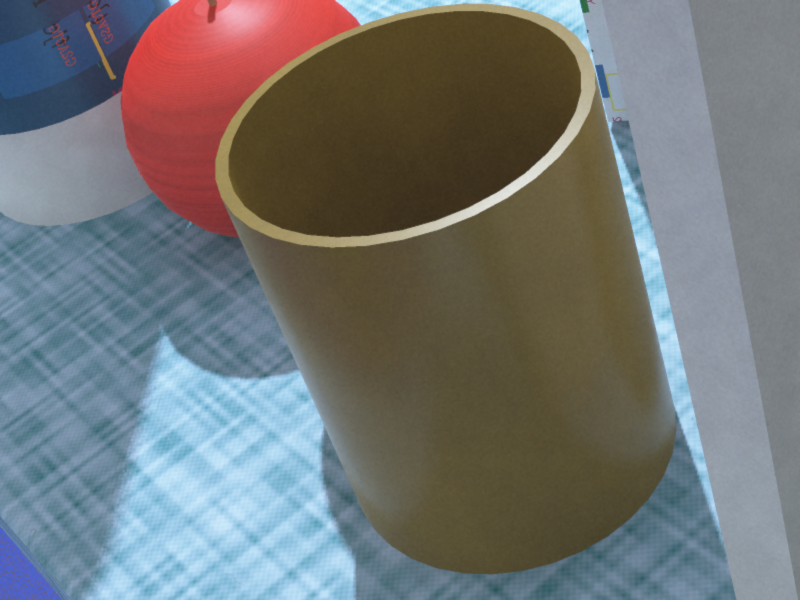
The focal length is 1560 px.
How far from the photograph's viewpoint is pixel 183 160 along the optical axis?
45.8cm

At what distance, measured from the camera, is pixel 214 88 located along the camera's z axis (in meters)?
0.449

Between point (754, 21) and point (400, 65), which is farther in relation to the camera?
point (400, 65)

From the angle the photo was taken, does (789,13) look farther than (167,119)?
No

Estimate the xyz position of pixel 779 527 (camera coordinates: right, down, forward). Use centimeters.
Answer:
(7.4, 4.4, 30.2)

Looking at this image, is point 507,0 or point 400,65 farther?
point 507,0

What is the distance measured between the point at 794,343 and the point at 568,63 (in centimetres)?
9.6

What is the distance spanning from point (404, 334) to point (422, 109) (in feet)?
0.270

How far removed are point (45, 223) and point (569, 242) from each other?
27.1 centimetres

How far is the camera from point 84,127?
1.695 feet

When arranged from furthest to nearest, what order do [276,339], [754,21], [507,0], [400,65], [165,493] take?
1. [507,0]
2. [276,339]
3. [165,493]
4. [400,65]
5. [754,21]

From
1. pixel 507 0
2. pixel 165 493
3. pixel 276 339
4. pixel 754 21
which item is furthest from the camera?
pixel 507 0

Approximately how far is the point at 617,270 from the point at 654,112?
0.101 metres

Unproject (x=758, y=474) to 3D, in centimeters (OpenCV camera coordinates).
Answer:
(6.8, 3.3, 29.5)

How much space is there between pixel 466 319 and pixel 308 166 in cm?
7.8

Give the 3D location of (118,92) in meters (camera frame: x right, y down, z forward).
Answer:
(-0.093, -0.069, 0.517)

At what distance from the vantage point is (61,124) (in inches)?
20.23

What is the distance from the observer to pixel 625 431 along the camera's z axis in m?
0.363

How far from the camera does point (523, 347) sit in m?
0.331

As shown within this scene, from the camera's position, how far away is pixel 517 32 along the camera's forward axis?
36.0cm

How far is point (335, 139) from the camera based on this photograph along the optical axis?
38.3cm

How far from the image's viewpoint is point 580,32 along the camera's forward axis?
1.773ft

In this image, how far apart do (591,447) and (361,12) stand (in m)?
0.281
